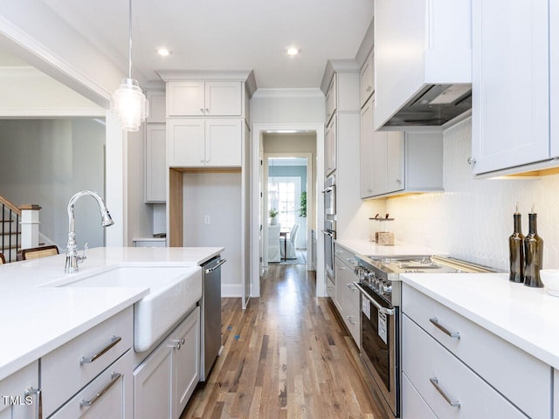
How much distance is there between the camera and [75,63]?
9.28 ft

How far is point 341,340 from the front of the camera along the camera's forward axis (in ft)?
9.36

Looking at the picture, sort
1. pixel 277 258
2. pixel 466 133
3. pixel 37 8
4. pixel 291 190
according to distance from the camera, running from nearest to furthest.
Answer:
pixel 466 133 < pixel 37 8 < pixel 277 258 < pixel 291 190

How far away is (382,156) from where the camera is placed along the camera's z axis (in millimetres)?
2764

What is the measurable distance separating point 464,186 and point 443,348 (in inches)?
48.3

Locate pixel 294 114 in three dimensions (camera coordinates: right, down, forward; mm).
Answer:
(208, -1288, 4281)

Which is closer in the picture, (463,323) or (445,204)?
(463,323)

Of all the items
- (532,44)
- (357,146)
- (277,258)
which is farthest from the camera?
(277,258)

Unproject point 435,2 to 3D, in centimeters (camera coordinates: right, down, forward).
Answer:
(68, -91, 138)

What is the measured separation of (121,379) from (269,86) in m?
3.83

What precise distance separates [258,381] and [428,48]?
7.18 feet

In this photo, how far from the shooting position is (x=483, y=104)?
4.18 ft

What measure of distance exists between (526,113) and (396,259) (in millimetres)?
1313

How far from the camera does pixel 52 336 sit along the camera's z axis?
712mm

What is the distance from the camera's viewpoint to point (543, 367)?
2.36ft

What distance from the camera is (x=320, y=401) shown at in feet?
6.36

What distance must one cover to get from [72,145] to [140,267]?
16.1 ft

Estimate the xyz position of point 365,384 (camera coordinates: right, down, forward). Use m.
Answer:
(0.58, 1.17, 2.11)

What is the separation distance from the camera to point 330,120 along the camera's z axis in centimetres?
391

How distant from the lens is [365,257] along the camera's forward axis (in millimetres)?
2115

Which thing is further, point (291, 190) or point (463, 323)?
point (291, 190)

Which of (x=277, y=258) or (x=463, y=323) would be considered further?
(x=277, y=258)

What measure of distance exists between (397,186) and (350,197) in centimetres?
116
